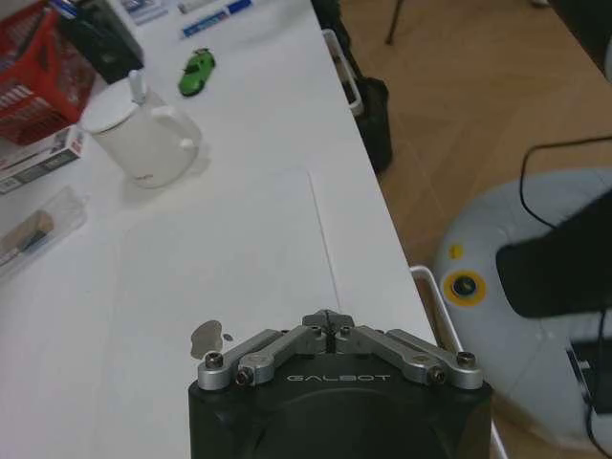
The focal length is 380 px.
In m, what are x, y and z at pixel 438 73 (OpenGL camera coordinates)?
(0.468, 0.580, -1.345)

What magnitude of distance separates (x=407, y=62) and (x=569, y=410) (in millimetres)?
1250

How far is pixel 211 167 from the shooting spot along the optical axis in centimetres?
44.1

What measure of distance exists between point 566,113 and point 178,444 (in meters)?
1.286

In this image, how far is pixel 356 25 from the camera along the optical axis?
5.575 ft

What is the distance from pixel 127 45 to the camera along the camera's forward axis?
618 millimetres

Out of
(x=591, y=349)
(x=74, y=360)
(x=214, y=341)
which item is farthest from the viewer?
(x=591, y=349)

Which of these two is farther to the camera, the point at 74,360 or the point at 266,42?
the point at 266,42

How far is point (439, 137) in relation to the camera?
3.902ft

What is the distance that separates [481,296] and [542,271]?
11.3cm

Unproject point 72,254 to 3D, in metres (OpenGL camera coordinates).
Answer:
(-0.278, -0.023, -0.442)

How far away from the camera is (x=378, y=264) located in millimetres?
303

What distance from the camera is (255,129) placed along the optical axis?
454 millimetres

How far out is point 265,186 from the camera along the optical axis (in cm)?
37.9

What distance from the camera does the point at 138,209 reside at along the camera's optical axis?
1.452 ft

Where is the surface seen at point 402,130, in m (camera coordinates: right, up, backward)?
(0.315, 0.349, -1.260)

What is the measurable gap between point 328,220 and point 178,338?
0.163 m

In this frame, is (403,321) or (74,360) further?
(74,360)

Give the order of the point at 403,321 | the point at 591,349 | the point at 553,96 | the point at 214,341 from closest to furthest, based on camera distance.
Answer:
the point at 403,321, the point at 214,341, the point at 591,349, the point at 553,96

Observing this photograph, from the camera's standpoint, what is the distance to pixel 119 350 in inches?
12.81

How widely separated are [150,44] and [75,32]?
0.494 ft

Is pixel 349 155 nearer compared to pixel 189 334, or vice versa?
pixel 189 334

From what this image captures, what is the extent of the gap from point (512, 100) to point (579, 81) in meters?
0.197
